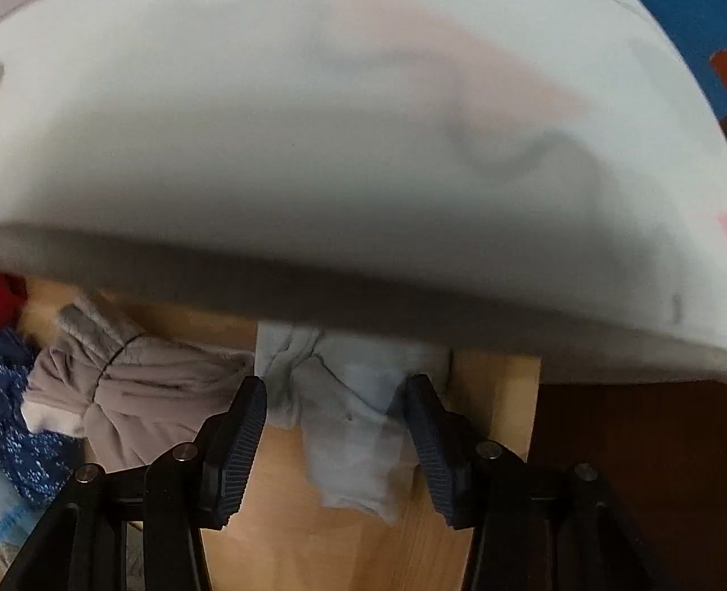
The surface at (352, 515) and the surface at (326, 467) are 4.5 cm apart.
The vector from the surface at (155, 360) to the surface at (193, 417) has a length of 3.2 cm.
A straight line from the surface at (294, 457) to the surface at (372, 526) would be 5.4 cm long.
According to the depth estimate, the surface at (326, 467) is 12.1 cm from the camera.
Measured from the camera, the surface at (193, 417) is 11.8 cm away.
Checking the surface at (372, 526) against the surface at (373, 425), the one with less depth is the surface at (373, 425).
